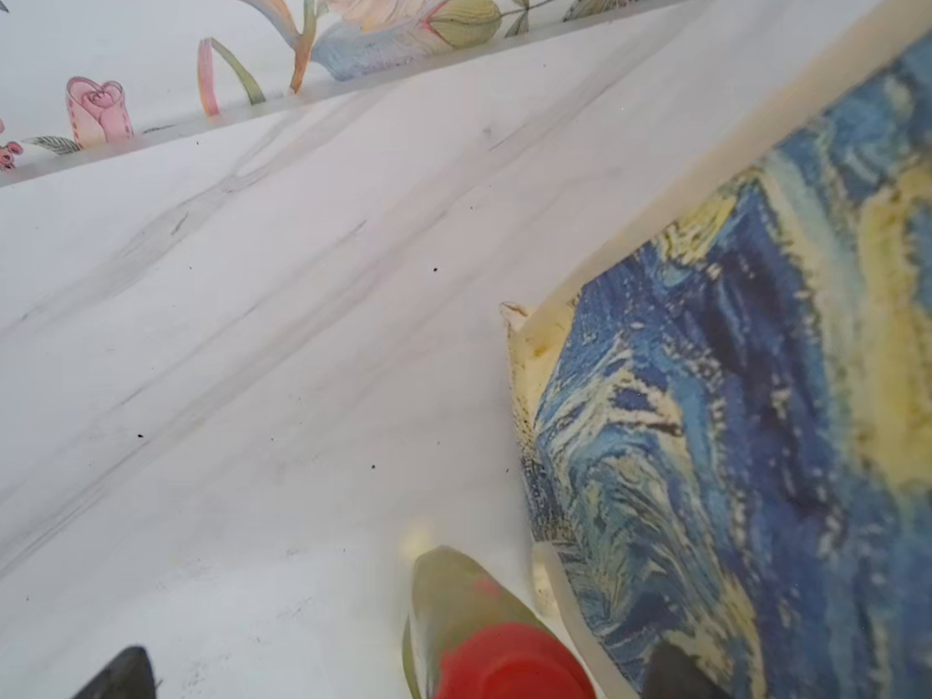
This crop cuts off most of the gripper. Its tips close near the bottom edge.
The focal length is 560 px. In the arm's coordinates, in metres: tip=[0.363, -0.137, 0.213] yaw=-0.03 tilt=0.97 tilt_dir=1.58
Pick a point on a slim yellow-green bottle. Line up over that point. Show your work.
Slim yellow-green bottle: at (501, 688)
Spot straight below the gripper: (426, 685)
Error right in the image ≈ 0.016 m
Error up in the image ≈ -0.002 m
Image right, in the arm's axes = (cos(yaw), sin(yaw)) = (cos(-0.03), sin(-0.03)) = (1.000, -0.030)
Image up, in the arm's axes = (-sin(yaw), cos(yaw)) = (0.030, 1.000)
Move = error right × image right + error up × image up = 0.016 × (1.000, -0.030) + (-0.002) × (0.030, 1.000) = (0.016, -0.002) m
New position = tip + move = (0.363, -0.137) + (0.016, -0.002) = (0.379, -0.139) m
Distance to move = √(0.016² + (-0.002)²) = 0.016 m
Lined up before the move (within 0.02 m)? 0.016 < 0.02, so yes
